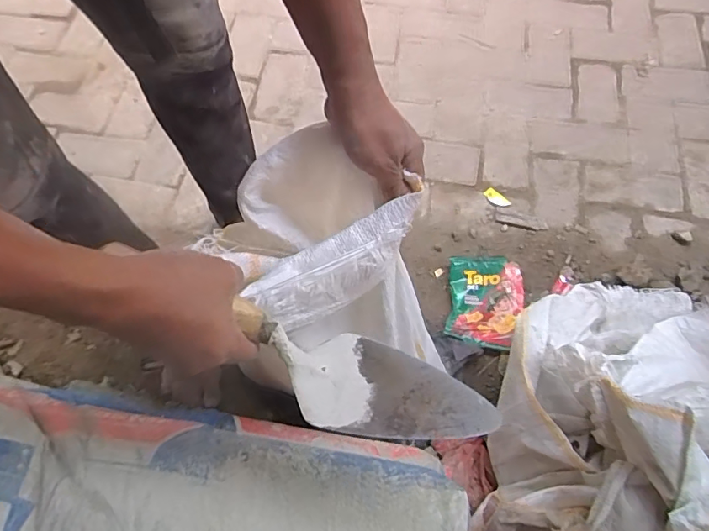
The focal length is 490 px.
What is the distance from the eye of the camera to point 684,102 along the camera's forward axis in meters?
1.018

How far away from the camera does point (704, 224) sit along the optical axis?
2.962 feet

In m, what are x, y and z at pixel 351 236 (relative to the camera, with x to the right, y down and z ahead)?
(-0.002, -0.028, 0.469)

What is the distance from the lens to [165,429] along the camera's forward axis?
21.87 inches

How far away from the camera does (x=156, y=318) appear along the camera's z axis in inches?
12.38

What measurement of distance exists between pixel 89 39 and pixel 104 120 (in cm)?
27.0

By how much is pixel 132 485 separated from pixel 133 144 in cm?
83.7

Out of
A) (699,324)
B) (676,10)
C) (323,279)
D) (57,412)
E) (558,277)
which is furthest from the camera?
(676,10)

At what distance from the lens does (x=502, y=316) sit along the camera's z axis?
876 millimetres

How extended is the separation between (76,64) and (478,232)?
1069mm

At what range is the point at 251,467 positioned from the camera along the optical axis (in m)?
0.500

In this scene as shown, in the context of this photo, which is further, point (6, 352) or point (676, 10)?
point (676, 10)

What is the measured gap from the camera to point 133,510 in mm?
464

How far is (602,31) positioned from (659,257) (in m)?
0.614

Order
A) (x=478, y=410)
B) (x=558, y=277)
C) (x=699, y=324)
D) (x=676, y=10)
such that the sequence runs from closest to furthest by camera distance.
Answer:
(x=478, y=410) → (x=699, y=324) → (x=558, y=277) → (x=676, y=10)

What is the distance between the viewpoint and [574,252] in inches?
35.98

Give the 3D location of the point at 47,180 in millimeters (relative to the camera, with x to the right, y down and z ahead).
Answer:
(-330, -92, 548)

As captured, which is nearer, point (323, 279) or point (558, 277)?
point (323, 279)

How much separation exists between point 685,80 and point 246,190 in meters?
1.050

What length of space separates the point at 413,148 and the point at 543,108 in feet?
2.465

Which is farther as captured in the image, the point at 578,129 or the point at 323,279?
the point at 578,129

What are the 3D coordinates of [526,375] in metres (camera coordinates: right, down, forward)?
(0.232, 0.148, 0.653)

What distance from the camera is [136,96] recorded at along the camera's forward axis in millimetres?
1163
